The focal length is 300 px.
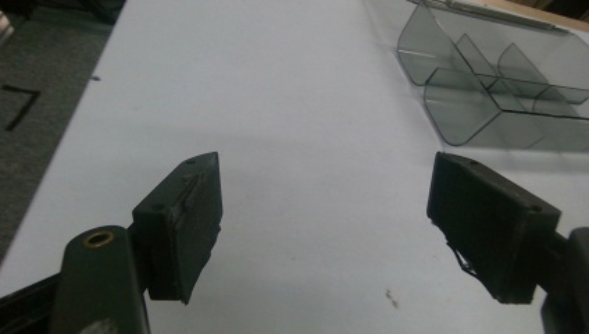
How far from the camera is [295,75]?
0.708 ft

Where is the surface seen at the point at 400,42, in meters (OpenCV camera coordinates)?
(0.093, -0.109, 0.262)

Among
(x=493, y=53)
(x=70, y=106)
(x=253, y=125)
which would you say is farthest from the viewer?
(x=70, y=106)

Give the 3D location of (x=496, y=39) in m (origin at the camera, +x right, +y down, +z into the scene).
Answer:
(0.191, -0.121, 0.283)

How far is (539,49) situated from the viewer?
300 millimetres

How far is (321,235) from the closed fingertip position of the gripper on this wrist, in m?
0.049

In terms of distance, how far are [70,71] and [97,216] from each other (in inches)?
49.84

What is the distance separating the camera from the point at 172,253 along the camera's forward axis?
6.5cm

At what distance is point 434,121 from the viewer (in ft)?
0.731

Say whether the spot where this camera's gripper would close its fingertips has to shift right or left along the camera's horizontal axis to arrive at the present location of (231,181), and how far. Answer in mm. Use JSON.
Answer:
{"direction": "left", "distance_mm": 42}

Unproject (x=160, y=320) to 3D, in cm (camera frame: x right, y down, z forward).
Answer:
(-5.0, 5.7, 11.2)

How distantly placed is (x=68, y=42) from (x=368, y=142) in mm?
1427

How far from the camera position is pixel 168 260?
0.066m

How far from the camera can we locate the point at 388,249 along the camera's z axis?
0.154m

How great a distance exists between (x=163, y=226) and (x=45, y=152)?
1.093 meters

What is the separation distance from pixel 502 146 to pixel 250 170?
0.176m

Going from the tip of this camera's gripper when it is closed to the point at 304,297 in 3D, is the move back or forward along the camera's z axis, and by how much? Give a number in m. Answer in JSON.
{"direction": "forward", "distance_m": 0.018}

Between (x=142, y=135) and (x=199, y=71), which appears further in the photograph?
(x=199, y=71)

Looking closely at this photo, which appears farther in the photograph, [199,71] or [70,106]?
[70,106]

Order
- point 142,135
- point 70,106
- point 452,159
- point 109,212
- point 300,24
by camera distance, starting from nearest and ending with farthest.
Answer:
point 452,159
point 109,212
point 142,135
point 300,24
point 70,106

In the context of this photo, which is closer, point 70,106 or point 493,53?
point 493,53

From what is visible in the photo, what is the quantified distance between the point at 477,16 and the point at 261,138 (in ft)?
0.756

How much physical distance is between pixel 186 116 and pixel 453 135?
173 mm

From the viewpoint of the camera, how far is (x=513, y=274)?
0.226 feet

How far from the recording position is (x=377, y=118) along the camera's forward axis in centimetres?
21.2

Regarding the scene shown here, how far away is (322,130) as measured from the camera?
19.1 cm

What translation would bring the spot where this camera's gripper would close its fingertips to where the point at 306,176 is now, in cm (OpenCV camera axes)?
(-0.3, 0.3, 5.6)
